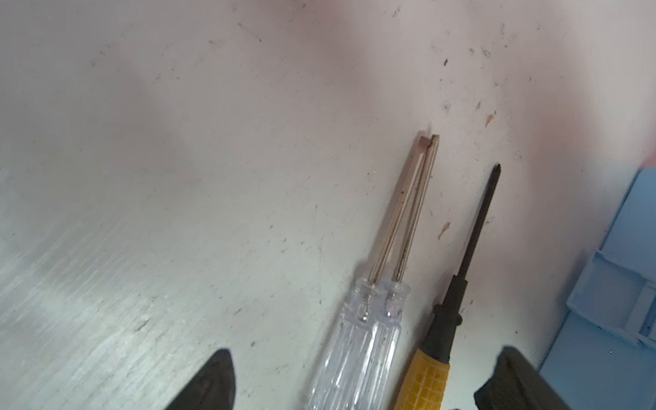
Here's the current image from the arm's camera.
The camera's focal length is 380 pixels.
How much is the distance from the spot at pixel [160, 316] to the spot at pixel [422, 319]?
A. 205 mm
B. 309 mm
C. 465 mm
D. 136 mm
D
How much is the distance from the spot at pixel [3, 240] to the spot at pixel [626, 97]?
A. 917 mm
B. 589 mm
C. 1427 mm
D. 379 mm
D
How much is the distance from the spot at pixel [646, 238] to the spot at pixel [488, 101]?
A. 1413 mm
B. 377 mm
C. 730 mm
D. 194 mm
D
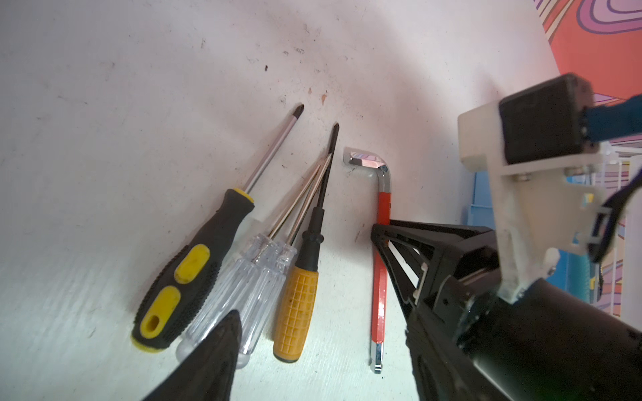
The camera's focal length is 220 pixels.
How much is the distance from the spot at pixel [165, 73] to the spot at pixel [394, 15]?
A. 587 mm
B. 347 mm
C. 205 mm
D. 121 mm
C
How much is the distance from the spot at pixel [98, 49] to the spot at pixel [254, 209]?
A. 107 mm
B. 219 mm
A
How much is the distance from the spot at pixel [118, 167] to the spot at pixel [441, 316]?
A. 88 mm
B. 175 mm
B
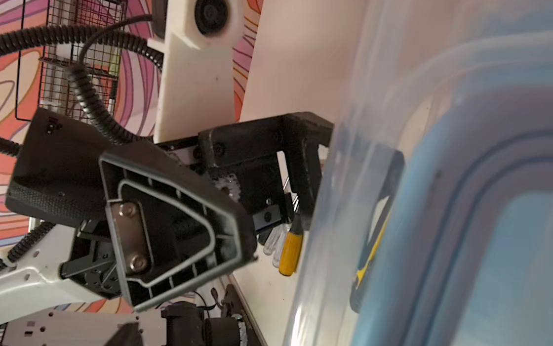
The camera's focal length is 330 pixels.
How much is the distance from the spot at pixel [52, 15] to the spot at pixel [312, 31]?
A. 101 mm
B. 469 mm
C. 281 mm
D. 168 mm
B
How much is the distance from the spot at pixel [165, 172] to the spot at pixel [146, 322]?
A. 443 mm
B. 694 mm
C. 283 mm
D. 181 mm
A
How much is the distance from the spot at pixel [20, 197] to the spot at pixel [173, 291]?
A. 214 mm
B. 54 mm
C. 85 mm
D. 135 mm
D
